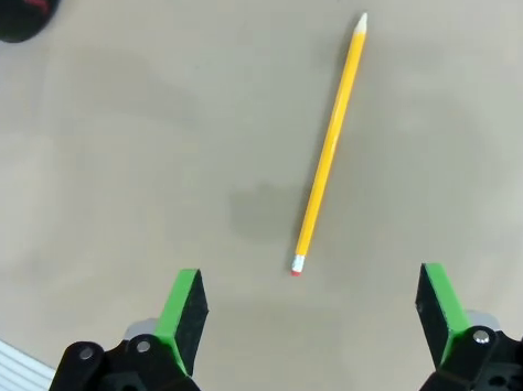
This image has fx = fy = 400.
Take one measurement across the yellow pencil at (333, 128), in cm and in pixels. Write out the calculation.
Real size: about 18.1 cm
Edges: (295, 274), (365, 13)
Size in pixels = sqrt((365 - 295)^2 + (274 - 13)^2) = 270 px
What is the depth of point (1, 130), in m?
0.240
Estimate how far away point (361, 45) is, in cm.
24.2
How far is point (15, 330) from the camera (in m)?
0.280
